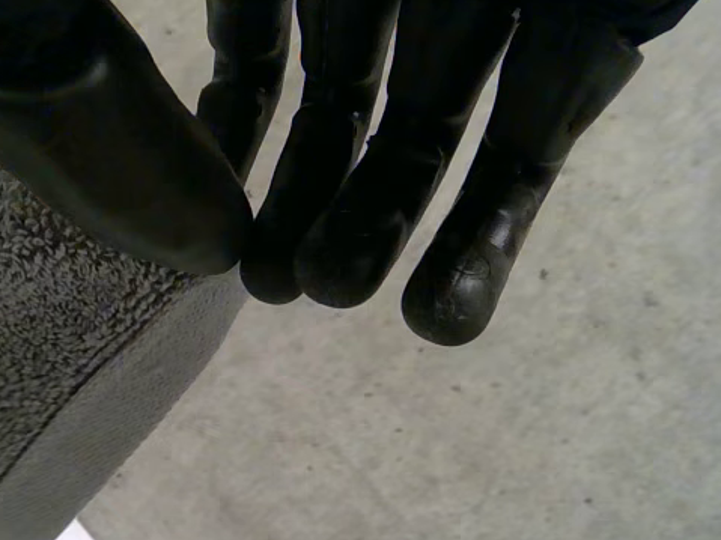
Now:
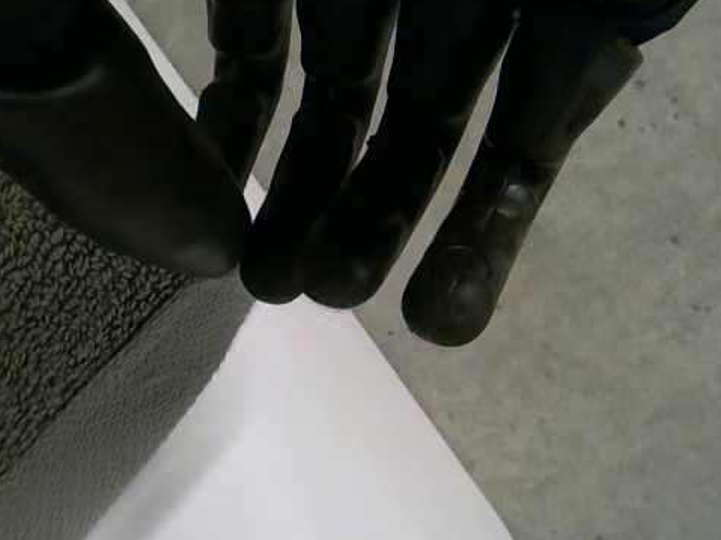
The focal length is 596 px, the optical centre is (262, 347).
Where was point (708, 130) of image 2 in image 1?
[359, 471]
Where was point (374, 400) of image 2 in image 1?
out of view
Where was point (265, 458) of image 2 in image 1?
out of view
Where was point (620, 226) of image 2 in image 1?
[323, 534]
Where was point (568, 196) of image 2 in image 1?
[286, 515]
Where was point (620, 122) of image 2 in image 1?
[308, 467]
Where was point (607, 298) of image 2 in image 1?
out of view
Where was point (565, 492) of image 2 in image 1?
out of view
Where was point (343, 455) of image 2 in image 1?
out of view
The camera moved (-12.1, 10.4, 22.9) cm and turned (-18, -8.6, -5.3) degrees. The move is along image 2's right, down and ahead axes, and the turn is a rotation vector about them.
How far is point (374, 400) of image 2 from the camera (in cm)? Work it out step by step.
Same point in image 1: out of view, so can't triangulate
Depth by eye ≈ 48.2 cm
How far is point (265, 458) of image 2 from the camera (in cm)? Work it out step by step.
Same point in image 1: out of view, so can't triangulate
Depth by eye ≈ 31.4 cm
